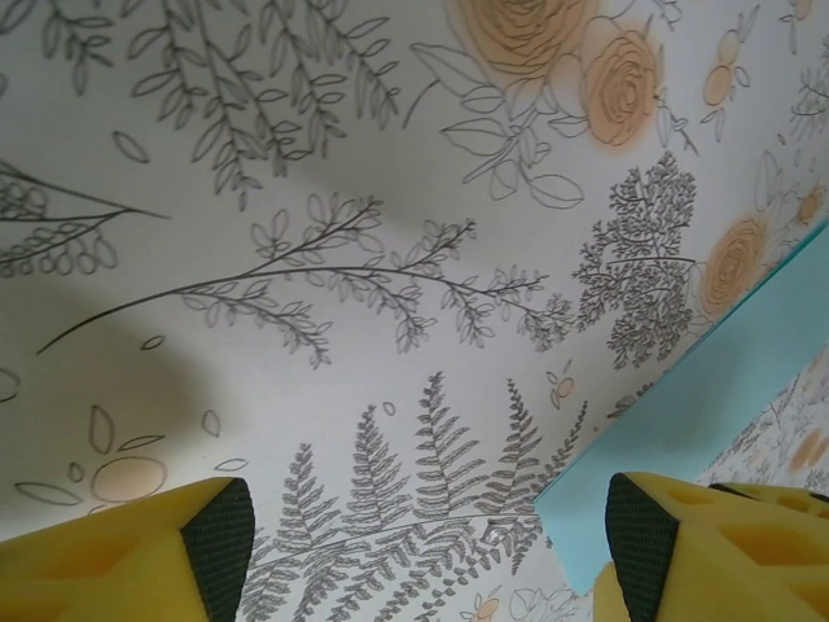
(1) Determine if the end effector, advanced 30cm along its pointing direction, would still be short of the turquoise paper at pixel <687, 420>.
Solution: no
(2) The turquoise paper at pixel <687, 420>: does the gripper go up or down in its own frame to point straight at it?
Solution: down
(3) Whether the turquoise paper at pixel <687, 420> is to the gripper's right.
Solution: yes
